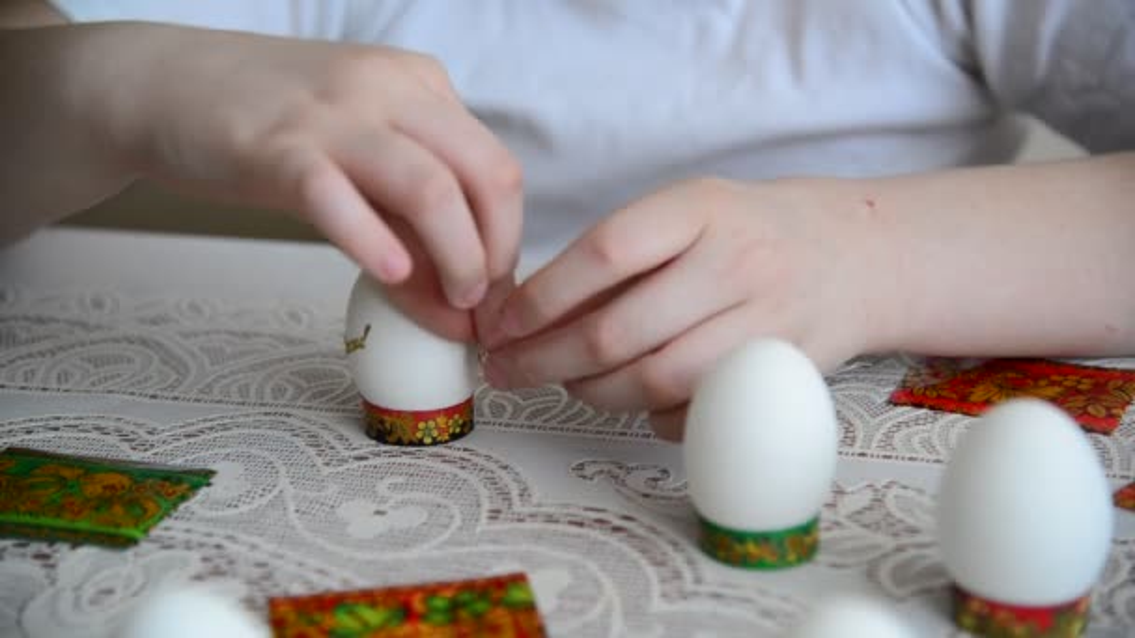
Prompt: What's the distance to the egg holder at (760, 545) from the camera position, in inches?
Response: The camera is 19.7 inches from the egg holder at (760, 545).

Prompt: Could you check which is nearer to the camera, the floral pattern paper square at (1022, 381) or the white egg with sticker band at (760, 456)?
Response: The white egg with sticker band sits closer.

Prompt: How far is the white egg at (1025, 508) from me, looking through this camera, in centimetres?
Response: Estimated at 45.9 centimetres.

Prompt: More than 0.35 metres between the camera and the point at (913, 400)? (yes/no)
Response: yes

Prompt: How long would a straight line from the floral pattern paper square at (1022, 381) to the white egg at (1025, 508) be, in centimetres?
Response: Looks like 17.1 centimetres.

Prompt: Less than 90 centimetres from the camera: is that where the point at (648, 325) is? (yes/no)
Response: yes

